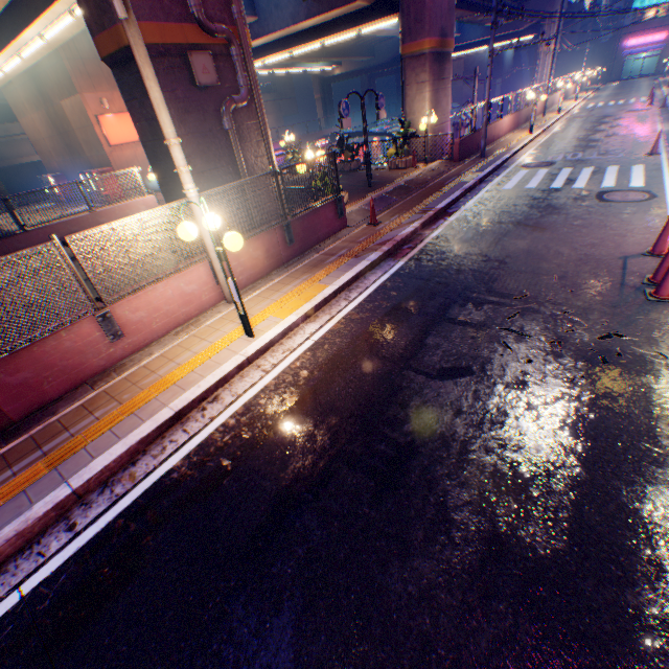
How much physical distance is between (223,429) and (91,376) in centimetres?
288

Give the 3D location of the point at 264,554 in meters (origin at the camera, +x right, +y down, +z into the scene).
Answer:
(-0.67, 2.13, 3.24)

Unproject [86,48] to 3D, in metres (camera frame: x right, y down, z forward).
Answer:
(-13.87, -15.97, 18.69)

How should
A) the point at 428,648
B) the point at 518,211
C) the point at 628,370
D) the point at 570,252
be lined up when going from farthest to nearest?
the point at 518,211 → the point at 570,252 → the point at 628,370 → the point at 428,648

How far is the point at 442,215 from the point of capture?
431 inches

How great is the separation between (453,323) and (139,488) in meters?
5.26

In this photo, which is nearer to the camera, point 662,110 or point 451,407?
point 451,407

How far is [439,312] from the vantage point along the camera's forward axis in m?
6.29

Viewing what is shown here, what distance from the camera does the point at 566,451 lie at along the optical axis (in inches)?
143

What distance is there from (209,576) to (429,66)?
20.1 m

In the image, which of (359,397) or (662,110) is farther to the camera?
(662,110)

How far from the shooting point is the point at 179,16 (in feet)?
22.4

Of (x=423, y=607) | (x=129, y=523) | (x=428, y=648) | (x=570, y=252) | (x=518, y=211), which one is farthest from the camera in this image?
(x=518, y=211)

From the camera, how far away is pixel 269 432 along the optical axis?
450cm

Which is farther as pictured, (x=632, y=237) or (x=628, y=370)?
(x=632, y=237)

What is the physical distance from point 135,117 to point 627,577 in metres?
10.9

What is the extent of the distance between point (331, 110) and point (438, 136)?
46538 millimetres

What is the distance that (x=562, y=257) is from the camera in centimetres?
734

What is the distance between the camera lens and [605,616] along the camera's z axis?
8.26ft

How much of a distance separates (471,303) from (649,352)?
260 cm

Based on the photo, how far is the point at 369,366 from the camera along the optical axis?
5.30 metres

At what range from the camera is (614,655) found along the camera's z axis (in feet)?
7.69

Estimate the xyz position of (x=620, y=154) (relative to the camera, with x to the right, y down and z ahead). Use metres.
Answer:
(12.19, -7.69, 14.27)
